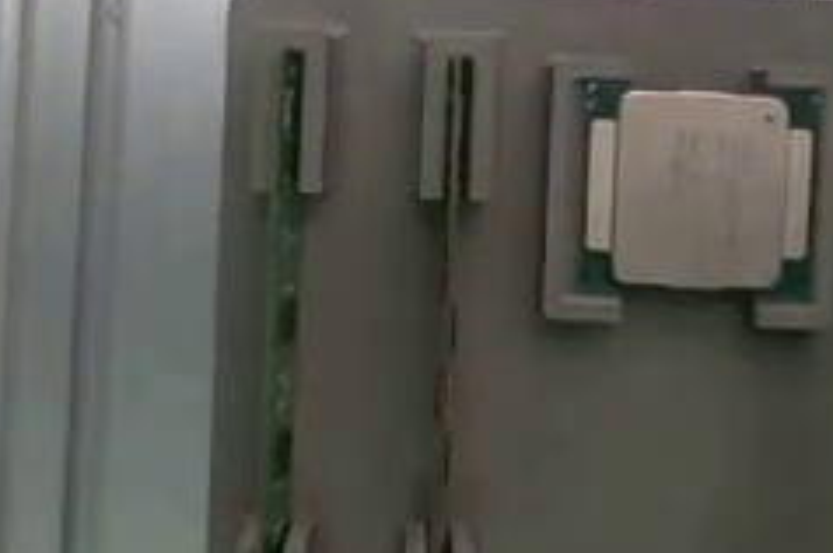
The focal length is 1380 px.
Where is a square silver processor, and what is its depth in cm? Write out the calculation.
Pixel: (701, 159)
Endpoints: (701, 92), (701, 288)
Size in the image = 288 - 92 = 196 px
Real size ≈ 4.3 cm
Depth = focal length × real size / size in the image = 1380 × 4.3 / 196 = 30.3 cm
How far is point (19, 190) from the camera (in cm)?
32.0
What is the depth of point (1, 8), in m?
0.32
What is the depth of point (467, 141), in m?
0.29
